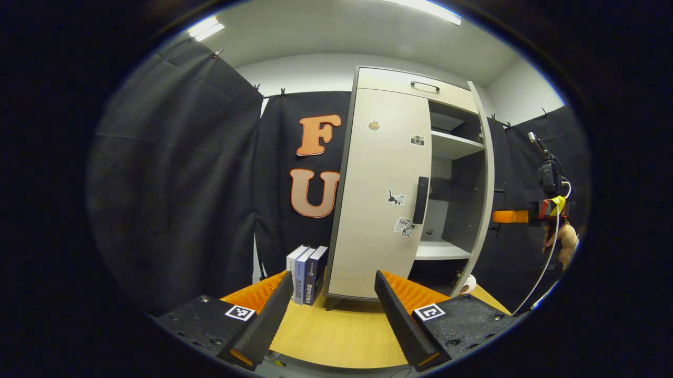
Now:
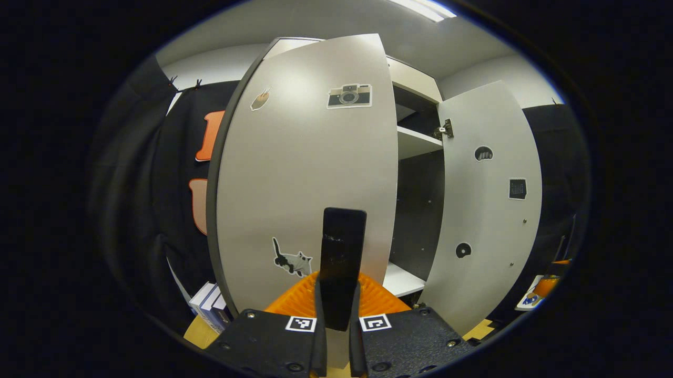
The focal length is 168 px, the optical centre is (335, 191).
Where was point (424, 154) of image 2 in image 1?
[472, 154]
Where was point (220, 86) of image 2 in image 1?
[303, 95]
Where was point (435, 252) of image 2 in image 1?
[478, 230]
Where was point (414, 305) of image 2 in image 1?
[458, 274]
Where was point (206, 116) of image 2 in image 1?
[300, 121]
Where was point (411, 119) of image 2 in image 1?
[462, 127]
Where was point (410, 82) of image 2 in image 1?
[457, 101]
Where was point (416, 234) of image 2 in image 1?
[465, 215]
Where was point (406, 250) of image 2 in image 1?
[458, 228]
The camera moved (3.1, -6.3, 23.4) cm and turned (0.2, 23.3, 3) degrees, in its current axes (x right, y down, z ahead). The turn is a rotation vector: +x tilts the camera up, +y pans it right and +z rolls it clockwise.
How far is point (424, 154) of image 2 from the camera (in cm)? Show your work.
Same point in image 1: (472, 154)
Lens distortion: too large to triangulate
Depth by eye ≈ 45.7 cm
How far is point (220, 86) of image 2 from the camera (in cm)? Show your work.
Same point in image 1: (303, 95)
Lens distortion: too large to triangulate
Depth by eye ≈ 60.0 cm
